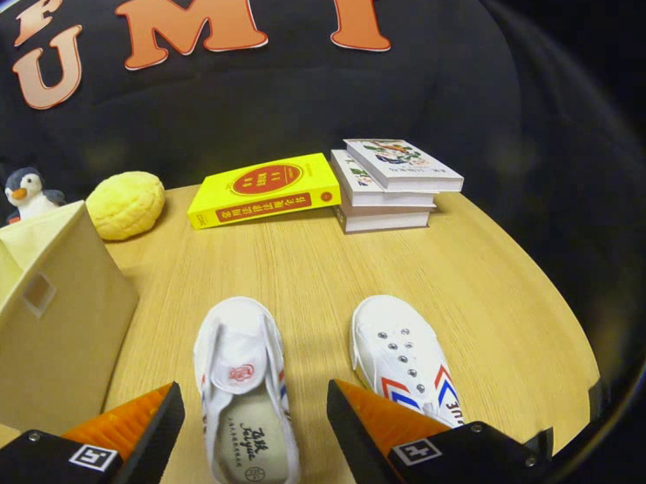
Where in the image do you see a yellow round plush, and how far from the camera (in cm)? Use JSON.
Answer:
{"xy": [126, 205], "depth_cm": 39.8}

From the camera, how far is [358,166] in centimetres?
53.9

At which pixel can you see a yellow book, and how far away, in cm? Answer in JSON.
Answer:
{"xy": [264, 188], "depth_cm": 46.8}

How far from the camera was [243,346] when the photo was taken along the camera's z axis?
201 millimetres

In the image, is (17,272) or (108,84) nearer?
(17,272)

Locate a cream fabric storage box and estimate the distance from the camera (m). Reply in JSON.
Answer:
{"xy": [34, 321], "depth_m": 0.125}

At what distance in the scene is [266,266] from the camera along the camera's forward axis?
0.383 m

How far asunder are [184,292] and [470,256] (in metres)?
0.424

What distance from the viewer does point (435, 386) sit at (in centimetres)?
19.1

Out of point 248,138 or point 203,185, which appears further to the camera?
point 248,138

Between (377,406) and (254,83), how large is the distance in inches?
28.33

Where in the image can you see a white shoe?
(248, 395)

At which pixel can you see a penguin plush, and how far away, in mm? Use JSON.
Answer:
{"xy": [30, 192], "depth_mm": 371}

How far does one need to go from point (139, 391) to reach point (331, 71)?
78.6 centimetres

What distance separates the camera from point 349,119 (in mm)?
669

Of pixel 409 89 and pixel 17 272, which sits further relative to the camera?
pixel 409 89

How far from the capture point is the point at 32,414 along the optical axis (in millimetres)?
83

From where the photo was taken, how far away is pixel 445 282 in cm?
36.2

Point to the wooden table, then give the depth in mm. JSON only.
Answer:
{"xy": [294, 268], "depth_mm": 382}

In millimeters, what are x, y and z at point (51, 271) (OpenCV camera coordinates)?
(-225, 22, 159)

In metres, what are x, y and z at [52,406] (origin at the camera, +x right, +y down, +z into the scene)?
(-0.206, 0.151, 0.110)

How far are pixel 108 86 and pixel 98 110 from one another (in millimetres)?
87

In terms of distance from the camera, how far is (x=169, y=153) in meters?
0.644
